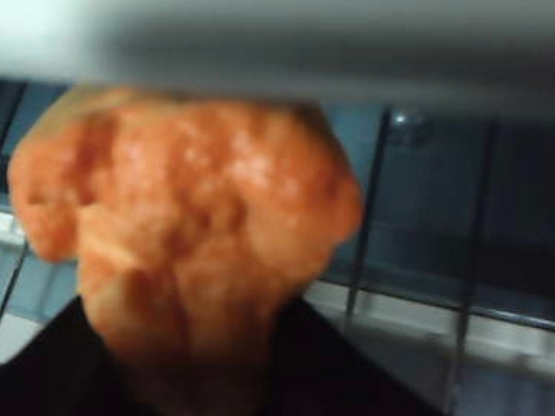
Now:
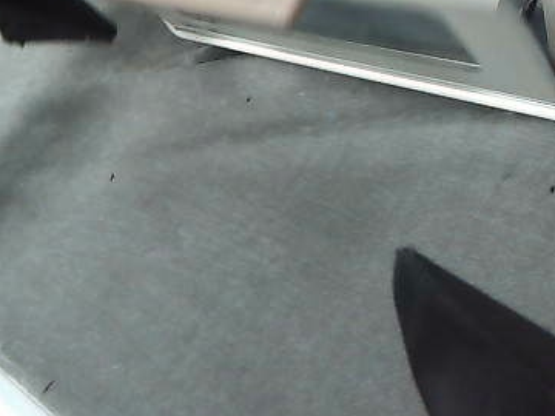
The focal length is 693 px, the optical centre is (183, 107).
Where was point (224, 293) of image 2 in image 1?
out of view
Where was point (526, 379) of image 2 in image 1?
on the gripper
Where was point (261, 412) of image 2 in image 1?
out of view
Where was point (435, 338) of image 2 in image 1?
on the gripper
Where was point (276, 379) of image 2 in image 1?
out of view
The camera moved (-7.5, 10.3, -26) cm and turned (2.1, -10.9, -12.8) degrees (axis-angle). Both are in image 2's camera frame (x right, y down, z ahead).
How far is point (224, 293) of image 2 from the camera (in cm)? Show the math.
Same point in image 1: out of view, so can't triangulate
Depth by eye: about 44.3 cm
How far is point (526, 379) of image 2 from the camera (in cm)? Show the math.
Same point in image 1: it moves with the camera, so can't triangulate
Depth by eye: about 8.2 cm
